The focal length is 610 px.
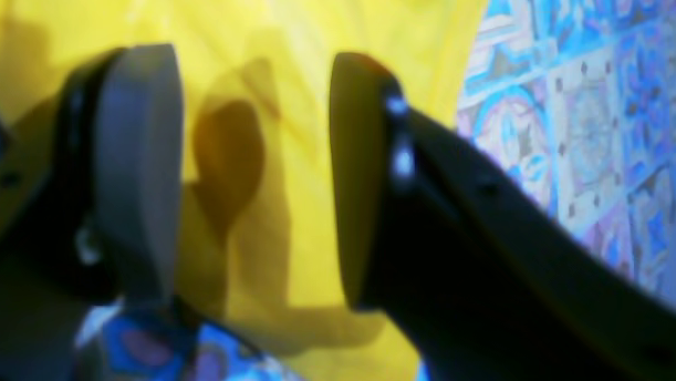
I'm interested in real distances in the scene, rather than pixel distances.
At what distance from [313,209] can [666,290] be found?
366 millimetres

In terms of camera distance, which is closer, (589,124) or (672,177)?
(589,124)

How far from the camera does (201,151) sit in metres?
0.15

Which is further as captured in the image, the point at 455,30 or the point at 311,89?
the point at 455,30

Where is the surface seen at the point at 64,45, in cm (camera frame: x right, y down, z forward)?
(-5.8, -3.0, 11.9)

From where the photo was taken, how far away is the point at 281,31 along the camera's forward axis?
151 millimetres

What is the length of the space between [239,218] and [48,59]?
65mm

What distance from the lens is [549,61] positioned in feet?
1.05

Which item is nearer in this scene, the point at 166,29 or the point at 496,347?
the point at 496,347

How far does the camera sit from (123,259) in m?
0.09

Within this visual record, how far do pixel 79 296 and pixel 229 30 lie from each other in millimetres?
77

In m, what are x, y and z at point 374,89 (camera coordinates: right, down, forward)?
(0.005, -0.015, 0.091)

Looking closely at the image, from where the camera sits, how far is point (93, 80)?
8.4cm

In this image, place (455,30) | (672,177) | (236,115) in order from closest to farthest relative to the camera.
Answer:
(236,115)
(455,30)
(672,177)

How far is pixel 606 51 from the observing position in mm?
372

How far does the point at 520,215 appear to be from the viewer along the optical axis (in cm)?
7.9

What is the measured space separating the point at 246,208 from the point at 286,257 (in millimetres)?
20

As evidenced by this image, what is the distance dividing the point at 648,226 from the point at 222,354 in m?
0.35

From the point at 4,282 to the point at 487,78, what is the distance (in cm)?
24.0

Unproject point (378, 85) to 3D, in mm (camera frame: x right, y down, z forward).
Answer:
(6, -16, 91)

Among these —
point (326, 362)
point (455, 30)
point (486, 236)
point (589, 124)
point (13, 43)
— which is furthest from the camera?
point (589, 124)

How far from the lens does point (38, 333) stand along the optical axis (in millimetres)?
79

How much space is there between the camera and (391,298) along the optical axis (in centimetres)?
9.9
